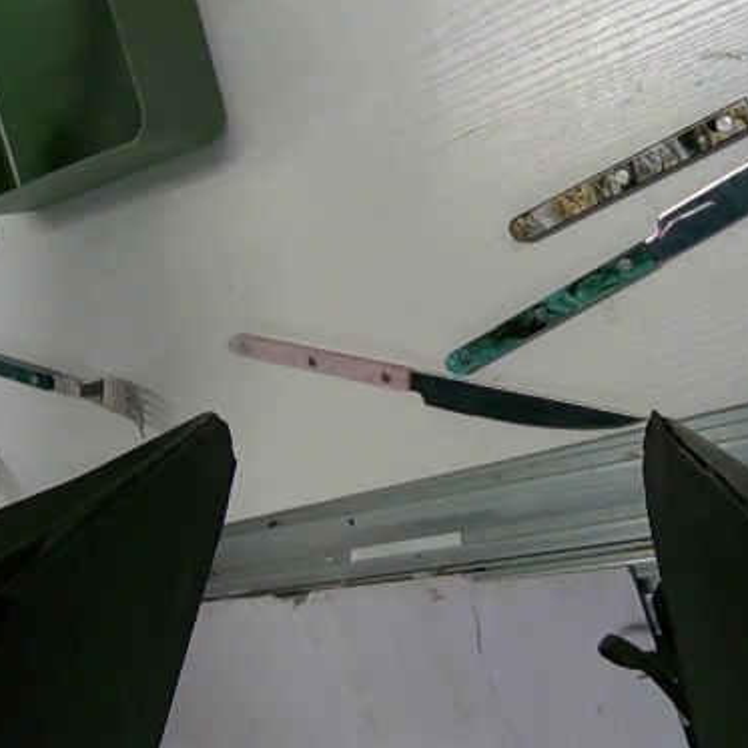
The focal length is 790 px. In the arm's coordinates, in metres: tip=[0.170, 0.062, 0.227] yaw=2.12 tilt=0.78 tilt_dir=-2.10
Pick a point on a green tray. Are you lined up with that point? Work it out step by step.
Green tray: at (65, 77)
Where the gripper would land if lowered vertically: (670, 286)
Gap right in the picture ≈ -0.360 m
Gap up in the picture ≈ 0.104 m
Picture right, in the arm's axes = (cos(yaw), sin(yaw)) = (cos(2.12), sin(2.12)) = (-0.522, 0.853)
Picture up, in the arm's axes = (-sin(yaw), cos(yaw)) = (-0.853, -0.522)
Move = gap right × picture right + gap up × picture up = -0.360 × (-0.522, 0.853) + 0.104 × (-0.853, -0.522) = (0.099, -0.361) m
Target = tip + move = (0.170, 0.062) + (0.099, -0.361) = (0.269, -0.299) m
Distance to move = √(0.099² + (-0.361)²) = 0.374 m
Lined up (within 0.02 m)? 0.374 ≥ 0.02, so no
